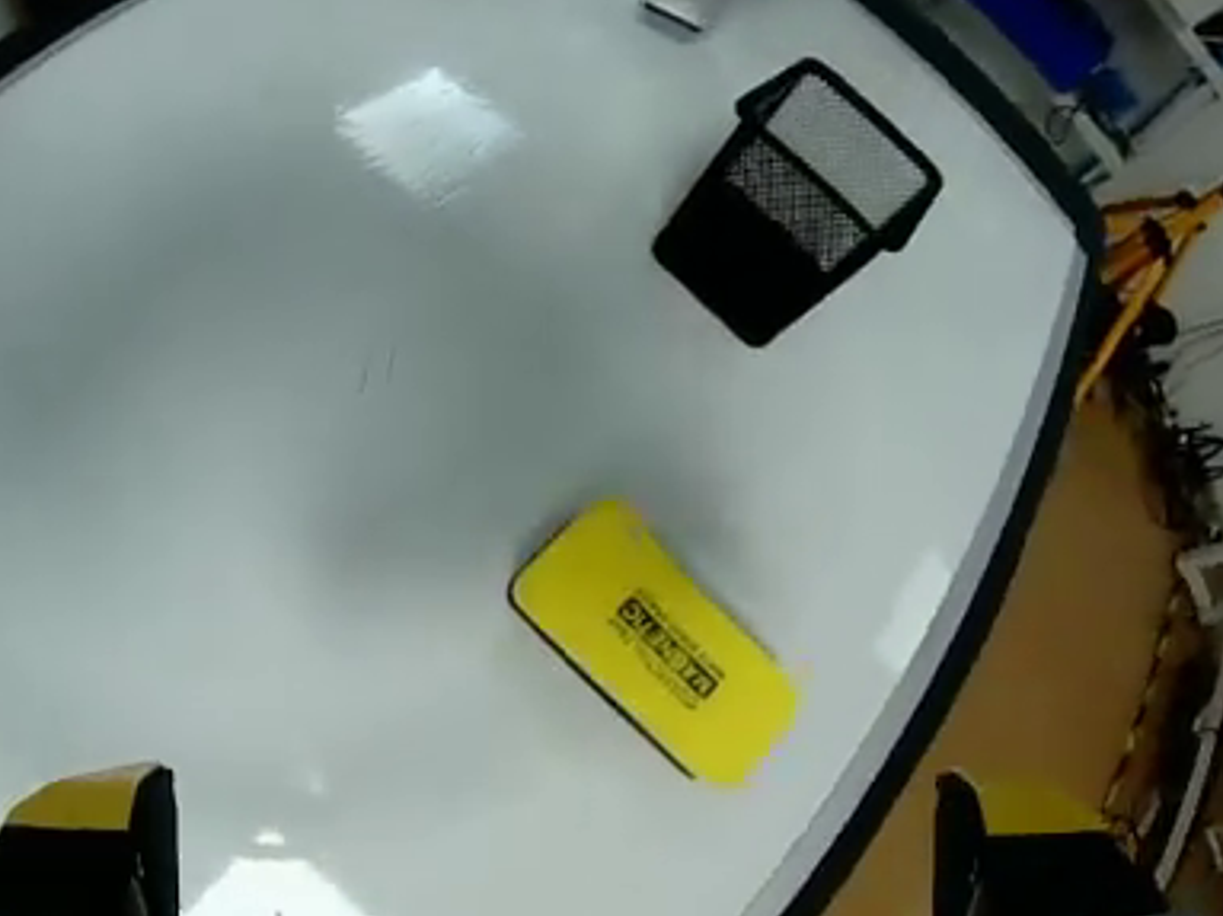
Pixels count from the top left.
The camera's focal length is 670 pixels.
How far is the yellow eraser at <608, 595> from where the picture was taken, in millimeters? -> 225 mm
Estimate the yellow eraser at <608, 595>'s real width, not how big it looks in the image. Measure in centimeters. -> 4.9 cm
